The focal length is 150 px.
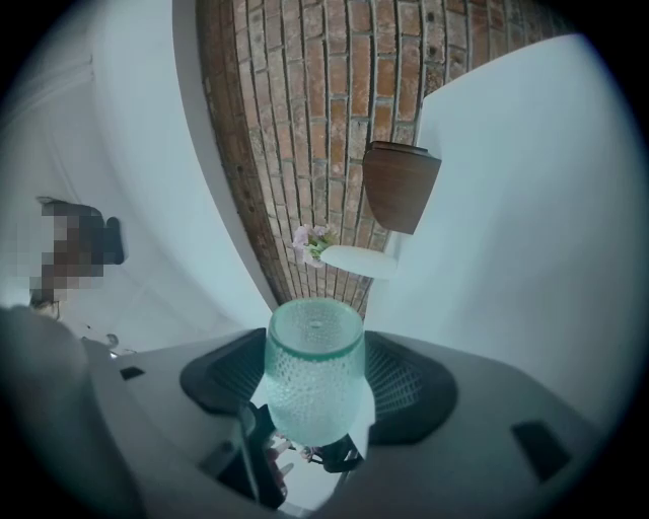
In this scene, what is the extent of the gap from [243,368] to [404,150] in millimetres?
313

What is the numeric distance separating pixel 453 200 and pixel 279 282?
3.537ft

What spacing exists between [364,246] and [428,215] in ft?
1.28

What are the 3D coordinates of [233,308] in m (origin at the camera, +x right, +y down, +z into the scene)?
(-1.078, 0.630, 1.739)

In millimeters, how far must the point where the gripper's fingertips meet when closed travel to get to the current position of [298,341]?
27

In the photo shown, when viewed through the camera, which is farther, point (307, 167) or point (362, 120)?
point (307, 167)

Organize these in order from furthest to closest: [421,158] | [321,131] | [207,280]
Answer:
[207,280] > [321,131] > [421,158]

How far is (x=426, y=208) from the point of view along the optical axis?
0.23 m

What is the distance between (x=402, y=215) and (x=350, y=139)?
0.28 m

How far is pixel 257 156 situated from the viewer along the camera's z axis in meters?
0.48

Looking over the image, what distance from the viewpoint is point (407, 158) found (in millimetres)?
191

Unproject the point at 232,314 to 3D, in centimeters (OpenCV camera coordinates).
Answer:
(-133.0, 86.3, 210.2)

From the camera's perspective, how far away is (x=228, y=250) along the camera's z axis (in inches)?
29.32

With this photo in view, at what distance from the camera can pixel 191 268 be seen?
1283mm

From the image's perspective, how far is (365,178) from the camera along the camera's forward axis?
0.24 m

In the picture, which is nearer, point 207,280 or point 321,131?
point 321,131

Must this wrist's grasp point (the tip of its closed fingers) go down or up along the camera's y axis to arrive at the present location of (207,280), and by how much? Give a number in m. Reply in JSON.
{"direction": "down", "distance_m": 0.162}

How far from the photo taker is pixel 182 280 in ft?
5.88

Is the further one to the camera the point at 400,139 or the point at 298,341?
the point at 400,139

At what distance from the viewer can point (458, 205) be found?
0.14 metres

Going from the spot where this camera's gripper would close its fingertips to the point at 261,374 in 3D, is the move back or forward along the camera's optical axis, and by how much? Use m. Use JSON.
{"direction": "back", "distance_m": 0.022}

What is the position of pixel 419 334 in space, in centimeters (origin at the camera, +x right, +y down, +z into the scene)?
(13.8, 10.4, 17.8)

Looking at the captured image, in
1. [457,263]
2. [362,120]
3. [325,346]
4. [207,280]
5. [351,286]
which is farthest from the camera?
[207,280]

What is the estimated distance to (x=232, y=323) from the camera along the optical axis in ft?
8.59

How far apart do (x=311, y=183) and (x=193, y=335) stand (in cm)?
308.3

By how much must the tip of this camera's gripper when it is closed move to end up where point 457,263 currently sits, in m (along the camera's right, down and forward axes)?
(0.153, -0.048, 0.023)

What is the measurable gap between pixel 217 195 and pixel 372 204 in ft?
1.97
